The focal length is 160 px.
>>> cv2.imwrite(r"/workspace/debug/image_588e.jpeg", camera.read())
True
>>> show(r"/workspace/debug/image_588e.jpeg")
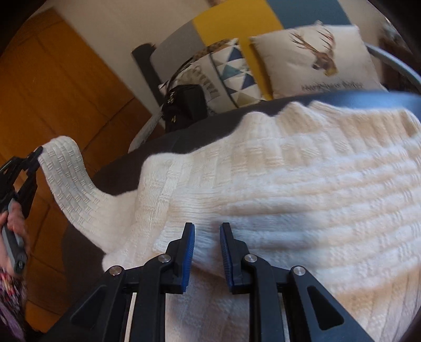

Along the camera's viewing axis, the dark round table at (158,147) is 15.9 in out.
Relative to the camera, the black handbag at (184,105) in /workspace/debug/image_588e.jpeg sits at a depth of 24.3 in.
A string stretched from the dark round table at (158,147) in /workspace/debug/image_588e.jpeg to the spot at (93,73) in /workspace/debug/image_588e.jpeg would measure 48.3 in.
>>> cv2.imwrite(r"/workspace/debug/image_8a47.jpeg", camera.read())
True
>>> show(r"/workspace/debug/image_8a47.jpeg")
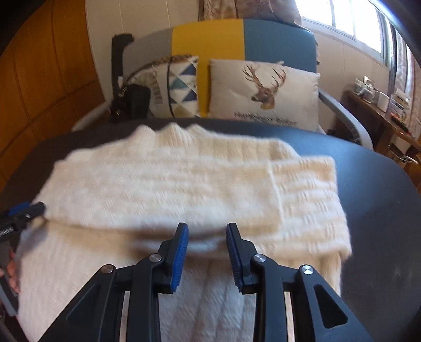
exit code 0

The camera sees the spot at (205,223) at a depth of 5.4 in.
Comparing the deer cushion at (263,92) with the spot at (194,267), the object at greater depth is the deer cushion at (263,92).
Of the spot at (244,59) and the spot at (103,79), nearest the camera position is the spot at (244,59).
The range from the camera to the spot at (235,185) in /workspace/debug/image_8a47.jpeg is 6.3 in.
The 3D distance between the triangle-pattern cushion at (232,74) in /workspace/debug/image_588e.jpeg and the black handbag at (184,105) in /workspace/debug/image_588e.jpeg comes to 9.4 in.
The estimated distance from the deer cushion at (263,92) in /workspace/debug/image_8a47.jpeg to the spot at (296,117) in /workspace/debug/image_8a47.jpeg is 7.0 in.
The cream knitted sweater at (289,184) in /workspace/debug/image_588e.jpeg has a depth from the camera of 4.9 in.
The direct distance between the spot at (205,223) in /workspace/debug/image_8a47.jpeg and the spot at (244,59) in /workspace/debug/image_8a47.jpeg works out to 31.0 in.
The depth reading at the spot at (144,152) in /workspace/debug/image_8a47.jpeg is 9.1 in.
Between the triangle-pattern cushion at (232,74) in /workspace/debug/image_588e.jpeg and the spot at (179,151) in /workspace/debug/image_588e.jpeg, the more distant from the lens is the triangle-pattern cushion at (232,74) in /workspace/debug/image_588e.jpeg.
